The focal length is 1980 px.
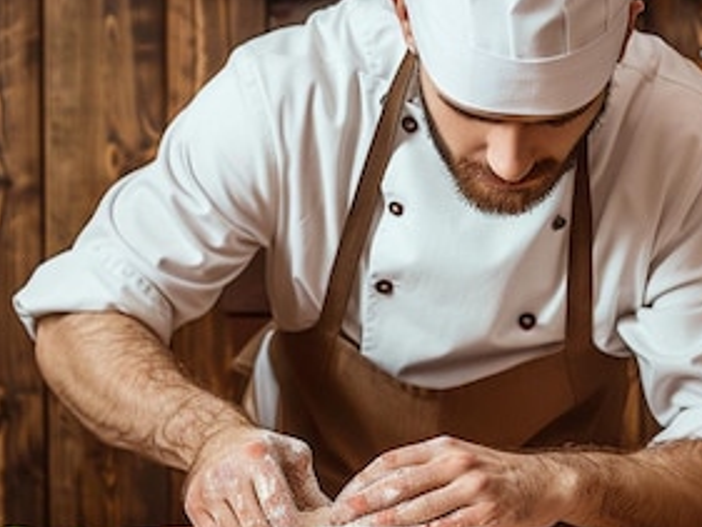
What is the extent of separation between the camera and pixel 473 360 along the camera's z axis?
9.06ft

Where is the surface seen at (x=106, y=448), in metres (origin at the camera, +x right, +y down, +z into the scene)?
(-0.50, 0.38, 4.06)

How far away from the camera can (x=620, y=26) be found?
236 centimetres

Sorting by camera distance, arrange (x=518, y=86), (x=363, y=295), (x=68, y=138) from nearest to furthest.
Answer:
(x=518, y=86)
(x=363, y=295)
(x=68, y=138)

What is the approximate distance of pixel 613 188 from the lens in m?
2.64

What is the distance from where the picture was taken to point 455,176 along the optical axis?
2.61 m

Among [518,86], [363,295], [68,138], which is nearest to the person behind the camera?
[518,86]

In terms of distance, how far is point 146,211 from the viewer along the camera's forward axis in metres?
2.68

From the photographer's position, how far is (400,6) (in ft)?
8.27

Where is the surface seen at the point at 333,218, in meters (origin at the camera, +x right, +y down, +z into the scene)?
(-0.02, -0.06, 2.71)

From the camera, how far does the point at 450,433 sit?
278cm

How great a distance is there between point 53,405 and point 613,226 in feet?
5.72

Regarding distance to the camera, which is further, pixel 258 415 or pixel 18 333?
pixel 18 333

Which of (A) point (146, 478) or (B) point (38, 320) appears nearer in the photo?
(B) point (38, 320)

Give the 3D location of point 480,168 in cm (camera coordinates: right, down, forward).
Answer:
(17, -12, 252)

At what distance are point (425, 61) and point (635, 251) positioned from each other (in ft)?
1.41

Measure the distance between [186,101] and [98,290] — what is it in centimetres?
142

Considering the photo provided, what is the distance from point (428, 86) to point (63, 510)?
1860 millimetres

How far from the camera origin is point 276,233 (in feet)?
9.03

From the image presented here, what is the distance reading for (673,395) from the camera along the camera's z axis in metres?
2.63

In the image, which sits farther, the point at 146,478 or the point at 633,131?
the point at 146,478

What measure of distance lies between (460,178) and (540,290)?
21 cm

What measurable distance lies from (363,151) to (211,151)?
207 millimetres
